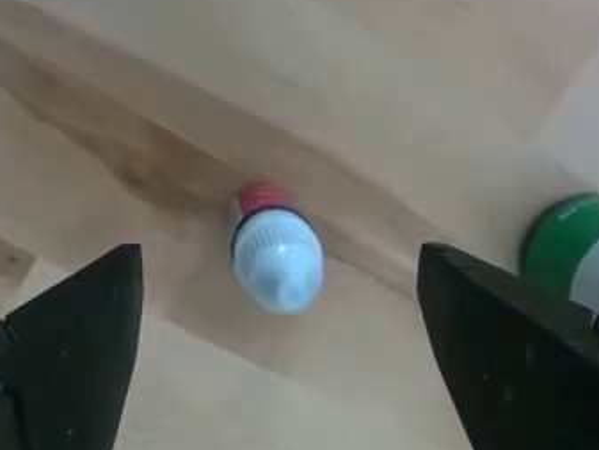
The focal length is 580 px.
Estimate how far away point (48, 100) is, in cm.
13.6
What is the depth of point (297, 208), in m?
0.14
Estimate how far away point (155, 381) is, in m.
0.16
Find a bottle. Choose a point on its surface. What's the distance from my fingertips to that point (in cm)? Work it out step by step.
Where the fingertips would meet: at (295, 279), depth: about 10.9 cm
Bottle: at (274, 244), depth: about 11.1 cm
Ahead = object depth - fingertip depth = 11.1 - 10.9 = 0.2 cm
Right of the fingertips: about -0.4 cm
Down from the fingertips: about -0.6 cm
Distance = sqrt(ahead^2 + right^2 + down^2) = sqrt(0.2^2 + (-0.4)^2 + (-0.6)^2) = 0.7 cm
